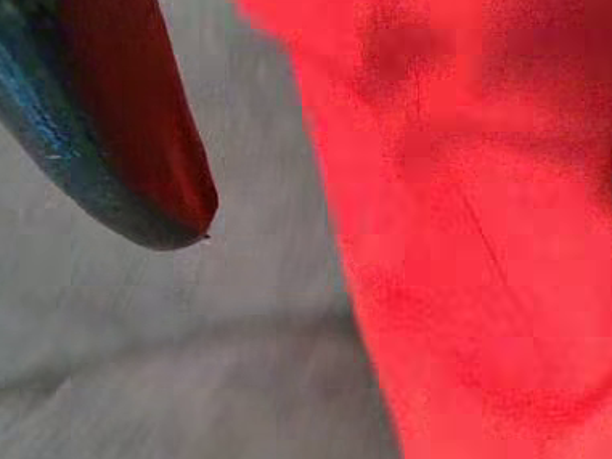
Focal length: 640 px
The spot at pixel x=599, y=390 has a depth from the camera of 10.0 centimetres.
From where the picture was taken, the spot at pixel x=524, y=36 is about 9.9 centimetres away.
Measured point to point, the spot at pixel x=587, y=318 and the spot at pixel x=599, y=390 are 1.3 centimetres apart.
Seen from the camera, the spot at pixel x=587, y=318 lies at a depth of 10.0 centimetres.
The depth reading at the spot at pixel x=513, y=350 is 10.7 centimetres.
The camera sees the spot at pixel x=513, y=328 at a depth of 10.7 centimetres.
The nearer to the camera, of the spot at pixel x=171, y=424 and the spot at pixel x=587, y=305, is the spot at pixel x=587, y=305.
